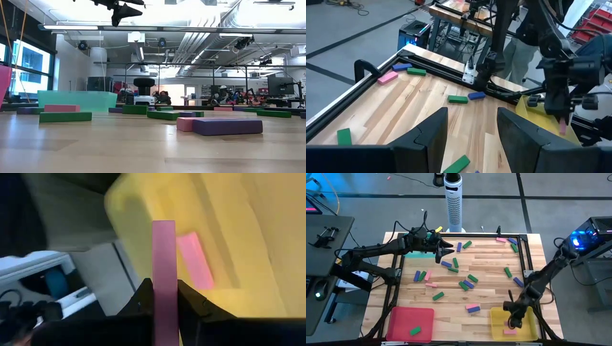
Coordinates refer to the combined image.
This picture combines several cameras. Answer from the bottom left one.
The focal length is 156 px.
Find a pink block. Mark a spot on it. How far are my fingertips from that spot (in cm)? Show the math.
Where the fingertips would meet: pixel (171, 286), depth ≈ 10.9 cm
Pink block: pixel (163, 249), depth ≈ 8.6 cm
Forward = object depth − fingertip depth = 8.6 − 10.9 = -2.3 cm
Right of the fingertips ≈ -0.6 cm
Down from the fingertips ≈ -2.4 cm
Total distance = √(forward² + right² + down²) = √((-2.3)² + (-0.6)² + (-2.4)²) = 3.4 cm
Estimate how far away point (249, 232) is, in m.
0.153
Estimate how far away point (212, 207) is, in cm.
16.8
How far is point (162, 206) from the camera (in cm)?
20.8
